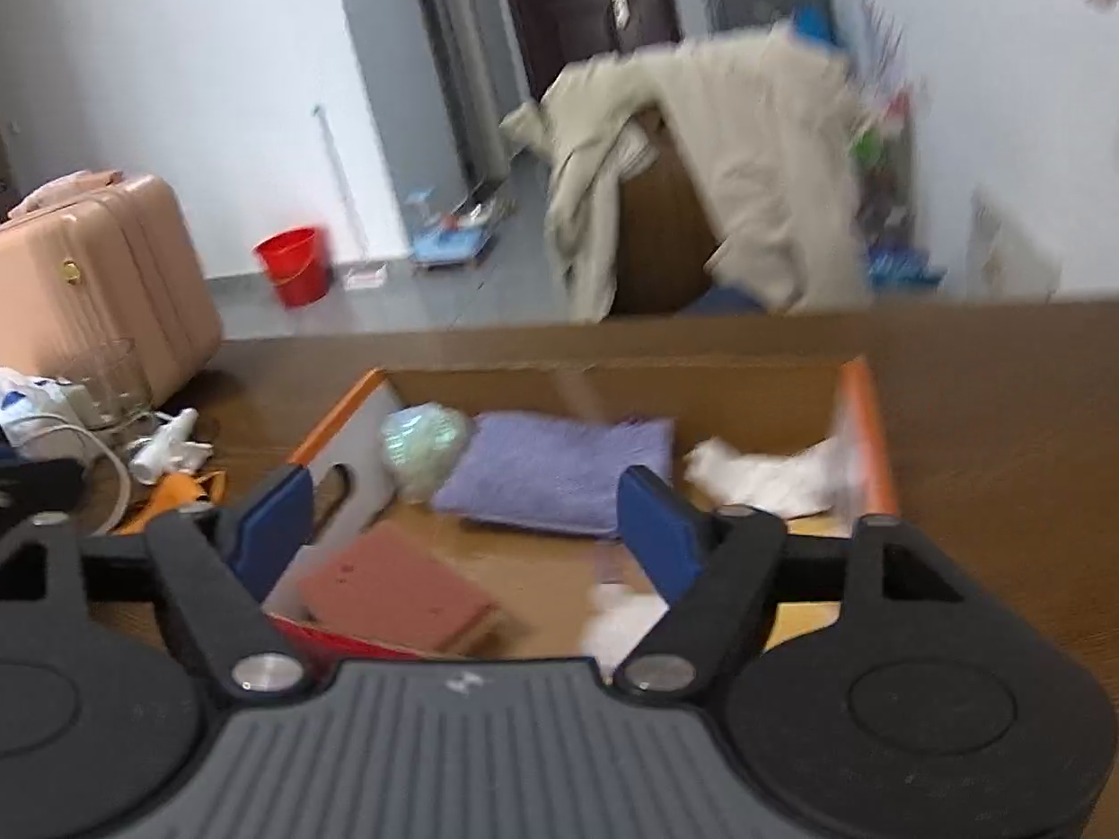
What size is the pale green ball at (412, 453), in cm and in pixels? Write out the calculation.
True size ≈ 5.9 cm
Edge pixels: (395, 483), (442, 405)
Size in pixels = √((442 - 395)² + (483 - 405)²) = 91 px
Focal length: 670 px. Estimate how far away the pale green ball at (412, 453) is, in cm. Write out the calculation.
Depth = focal length · true size / size in pixels = 670 · 5.9 / 91 = 43.4 cm
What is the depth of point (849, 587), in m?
0.067
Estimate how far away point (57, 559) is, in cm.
7.1
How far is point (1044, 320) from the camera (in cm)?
41.7
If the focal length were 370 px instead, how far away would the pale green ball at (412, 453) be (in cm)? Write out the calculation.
Depth = focal length · true size / size in pixels = 370 · 5.9 / 91 = 24.0 cm
